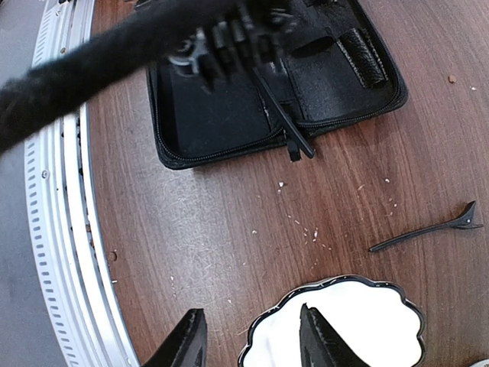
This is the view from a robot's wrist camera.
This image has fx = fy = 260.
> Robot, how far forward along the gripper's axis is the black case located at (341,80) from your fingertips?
around 5.9 inches
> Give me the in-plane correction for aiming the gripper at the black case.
right: 3.0 inches, then up: 3.4 inches
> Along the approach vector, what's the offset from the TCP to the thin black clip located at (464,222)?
around 3.1 inches
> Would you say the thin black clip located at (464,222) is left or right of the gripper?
right
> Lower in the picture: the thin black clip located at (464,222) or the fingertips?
the fingertips
